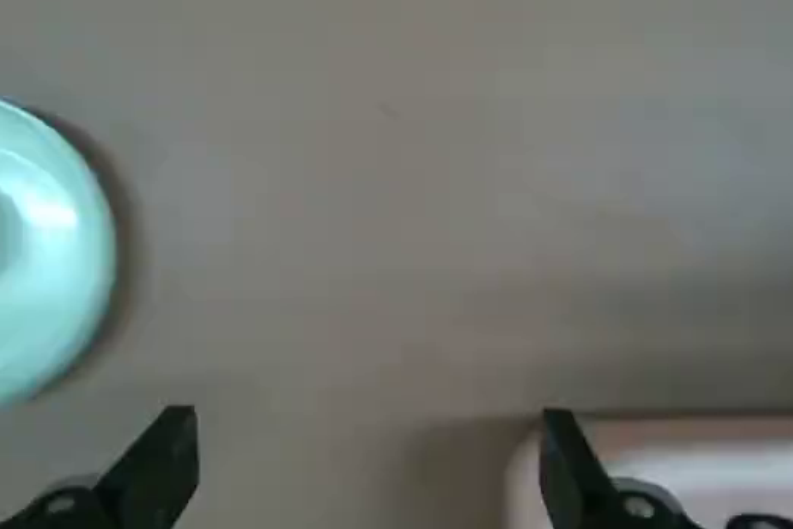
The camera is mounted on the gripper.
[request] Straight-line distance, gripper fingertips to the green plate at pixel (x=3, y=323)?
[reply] Around 0.331 m, I'd say.
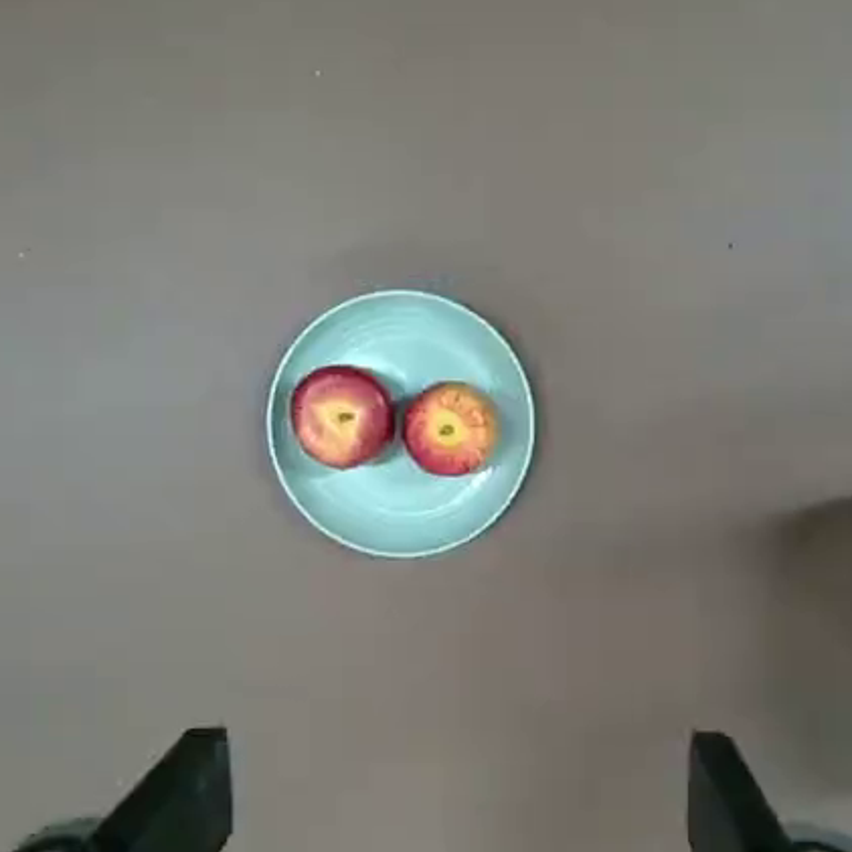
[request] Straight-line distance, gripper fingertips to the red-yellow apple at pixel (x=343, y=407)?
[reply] Around 0.406 m, I'd say.
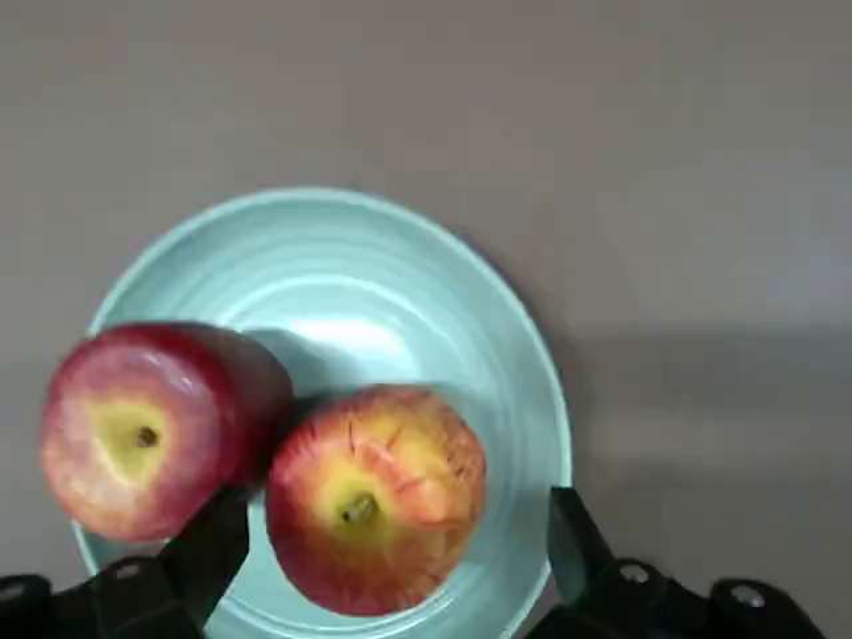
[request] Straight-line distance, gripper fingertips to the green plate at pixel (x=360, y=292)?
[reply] Around 0.087 m, I'd say.
